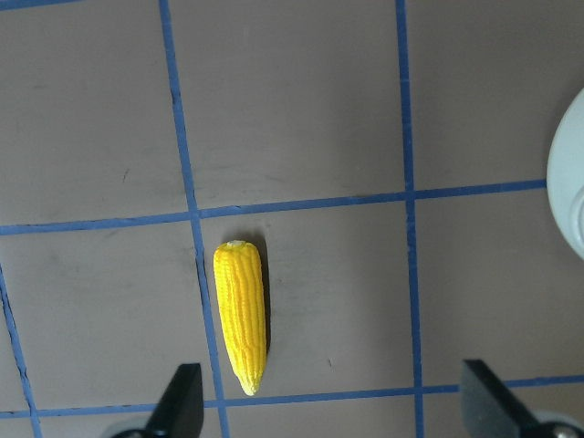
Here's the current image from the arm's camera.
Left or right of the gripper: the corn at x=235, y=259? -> Left
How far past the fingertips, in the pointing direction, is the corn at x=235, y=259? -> Around 10.8 inches
